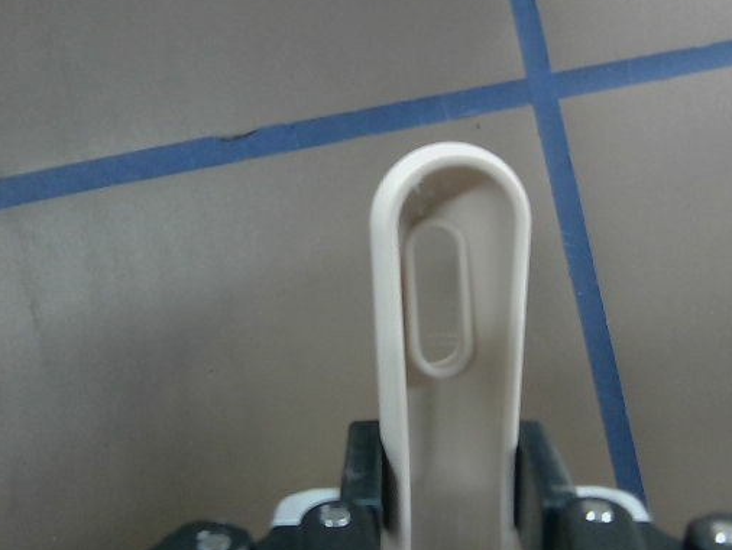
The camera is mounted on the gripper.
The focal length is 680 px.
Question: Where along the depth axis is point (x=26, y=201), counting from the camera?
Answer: 9.1 inches

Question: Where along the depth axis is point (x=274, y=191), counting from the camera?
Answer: 9.3 inches

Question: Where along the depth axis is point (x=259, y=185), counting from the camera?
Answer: 9.3 inches

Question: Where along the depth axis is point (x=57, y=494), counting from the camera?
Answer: 9.0 inches

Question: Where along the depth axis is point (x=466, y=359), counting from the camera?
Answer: 5.8 inches

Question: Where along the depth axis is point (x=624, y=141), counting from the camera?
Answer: 9.7 inches

